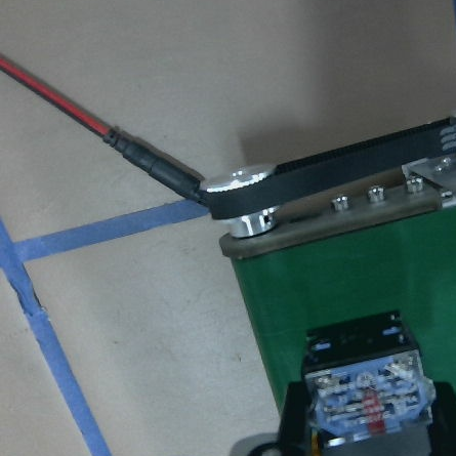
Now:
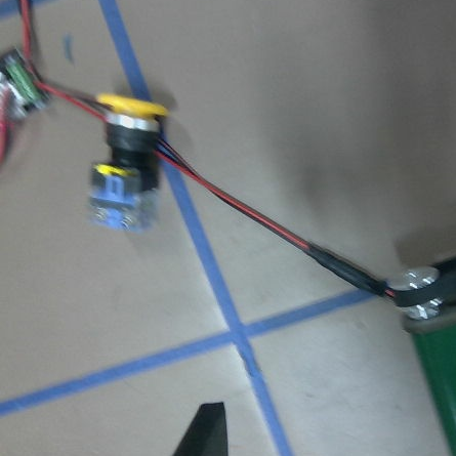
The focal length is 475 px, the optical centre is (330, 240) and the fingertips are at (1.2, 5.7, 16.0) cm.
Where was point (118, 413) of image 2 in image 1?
out of view
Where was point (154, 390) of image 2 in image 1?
out of view
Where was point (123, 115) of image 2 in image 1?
out of view
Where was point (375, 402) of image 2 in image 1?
[208, 351]
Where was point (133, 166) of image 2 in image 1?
out of view
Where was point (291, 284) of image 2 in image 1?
[88, 187]
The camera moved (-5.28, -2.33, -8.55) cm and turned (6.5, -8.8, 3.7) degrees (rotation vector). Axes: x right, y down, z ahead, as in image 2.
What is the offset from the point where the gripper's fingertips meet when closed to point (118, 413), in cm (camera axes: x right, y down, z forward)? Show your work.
Match in image 1: out of view, so can't triangulate
Depth by eye ≈ 34.0 cm
Right of the camera = (x − centre x) × depth / focal length = (118 − 330) × 34.0 / 475 = -15.2 cm
Down from the camera = (y − centre y) × depth / focal length = (413 − 240) × 34.0 / 475 = 12.4 cm
From the fingertips = (right, down, depth) − fingertips = (-15.2, 12.4, 34.0) − (1.2, 5.7, 16.0) = (-16.4, 6.7, 18.0) cm
Between the fingers? no
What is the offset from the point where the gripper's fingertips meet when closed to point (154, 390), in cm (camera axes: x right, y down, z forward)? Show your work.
Match in image 1: out of view, so can't triangulate
Depth by eye ≈ 33.7 cm
Right of the camera = (x − centre x) × depth / focal length = (154 − 330) × 33.7 / 475 = -12.5 cm
Down from the camera = (y − centre y) × depth / focal length = (390 − 240) × 33.7 / 475 = 10.6 cm
From the fingertips = (right, down, depth) − fingertips = (-12.5, 10.6, 33.7) − (1.2, 5.7, 16.0) = (-13.7, 4.9, 17.7) cm
Between the fingers? no
